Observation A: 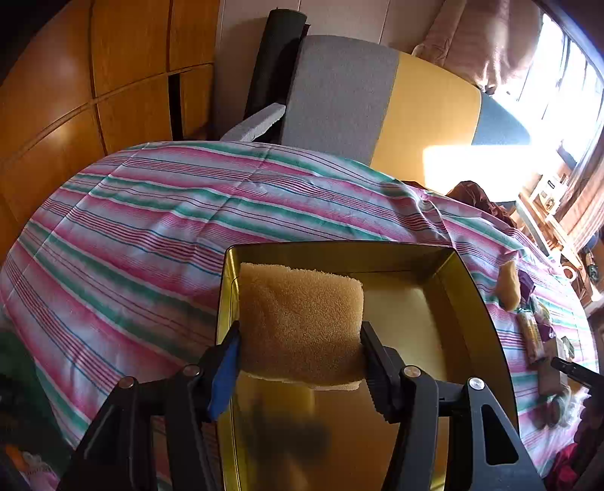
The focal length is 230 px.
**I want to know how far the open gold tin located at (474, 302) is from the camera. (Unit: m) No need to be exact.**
0.22

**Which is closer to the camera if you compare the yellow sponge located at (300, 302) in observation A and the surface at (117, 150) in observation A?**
yellow sponge located at (300, 302) in observation A

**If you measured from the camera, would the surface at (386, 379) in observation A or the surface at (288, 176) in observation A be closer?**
surface at (386, 379) in observation A

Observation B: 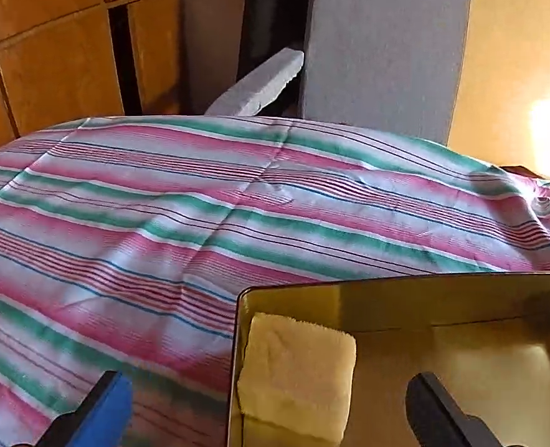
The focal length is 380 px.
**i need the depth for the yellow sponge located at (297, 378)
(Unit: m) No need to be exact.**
0.20

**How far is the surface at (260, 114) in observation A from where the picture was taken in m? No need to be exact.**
0.65

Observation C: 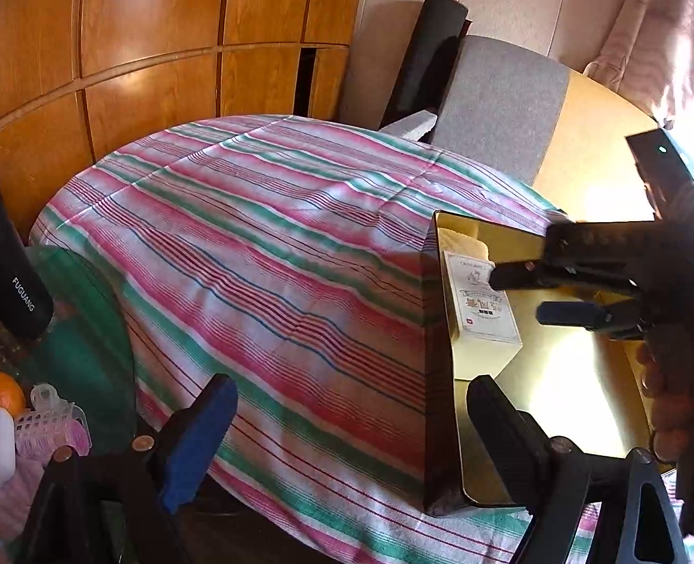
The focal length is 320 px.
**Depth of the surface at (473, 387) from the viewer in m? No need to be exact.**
0.10

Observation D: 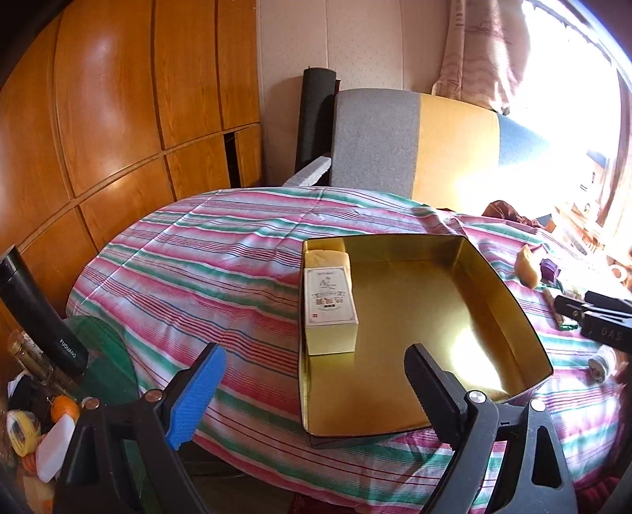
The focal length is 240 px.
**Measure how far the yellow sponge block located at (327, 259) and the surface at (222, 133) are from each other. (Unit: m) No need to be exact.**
1.00

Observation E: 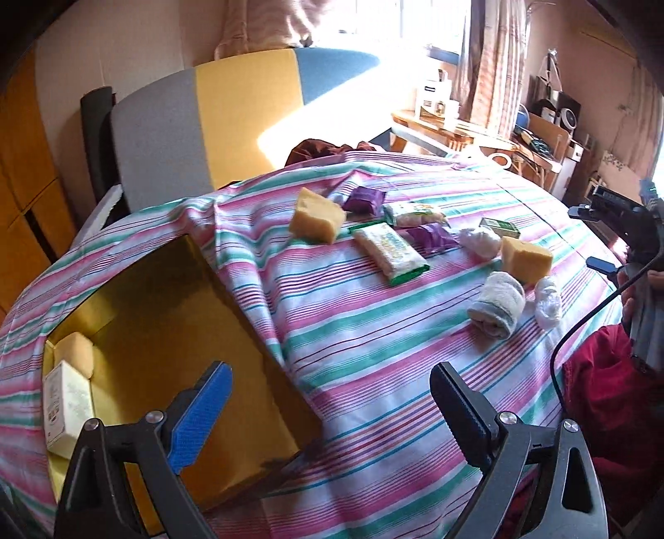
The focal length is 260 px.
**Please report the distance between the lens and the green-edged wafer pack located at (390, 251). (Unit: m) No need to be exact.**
0.30

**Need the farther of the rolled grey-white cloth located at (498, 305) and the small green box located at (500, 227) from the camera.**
small green box

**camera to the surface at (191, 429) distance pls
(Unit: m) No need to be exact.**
0.07

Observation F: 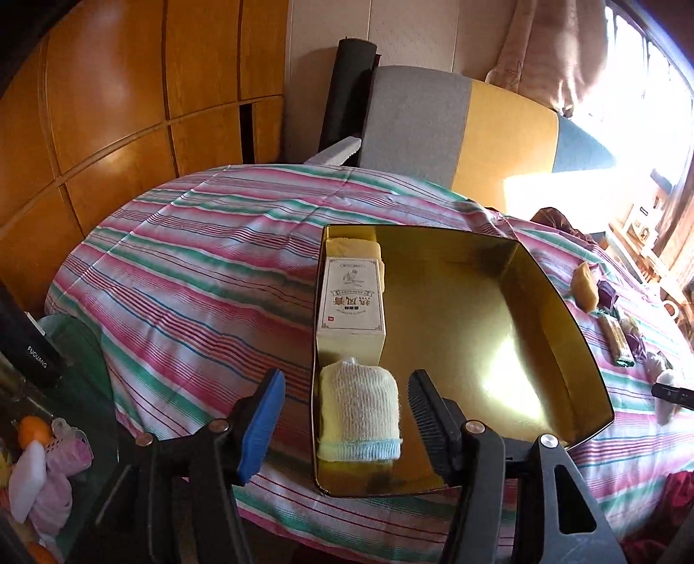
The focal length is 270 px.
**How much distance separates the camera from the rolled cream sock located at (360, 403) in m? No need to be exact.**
0.17

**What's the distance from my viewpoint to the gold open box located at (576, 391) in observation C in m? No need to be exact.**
0.23

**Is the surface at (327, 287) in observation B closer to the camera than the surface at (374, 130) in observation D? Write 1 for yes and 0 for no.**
1

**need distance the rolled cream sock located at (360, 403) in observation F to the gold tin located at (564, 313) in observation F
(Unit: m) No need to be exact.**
0.26

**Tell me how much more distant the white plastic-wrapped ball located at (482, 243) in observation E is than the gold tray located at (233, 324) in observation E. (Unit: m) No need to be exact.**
0.06

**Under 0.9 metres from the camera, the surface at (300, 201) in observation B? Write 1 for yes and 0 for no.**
1

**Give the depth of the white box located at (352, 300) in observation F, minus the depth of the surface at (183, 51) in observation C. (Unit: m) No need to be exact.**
-0.30

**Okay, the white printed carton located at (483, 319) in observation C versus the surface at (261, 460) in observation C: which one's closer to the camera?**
surface at (261, 460) in observation C

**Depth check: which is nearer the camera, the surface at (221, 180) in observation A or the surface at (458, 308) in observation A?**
surface at (458, 308) in observation A

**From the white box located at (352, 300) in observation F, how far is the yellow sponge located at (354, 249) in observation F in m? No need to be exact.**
0.10

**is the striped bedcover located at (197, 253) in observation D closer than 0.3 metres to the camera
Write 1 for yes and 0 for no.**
0

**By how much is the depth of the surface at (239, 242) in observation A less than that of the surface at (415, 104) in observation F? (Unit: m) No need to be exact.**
0.48

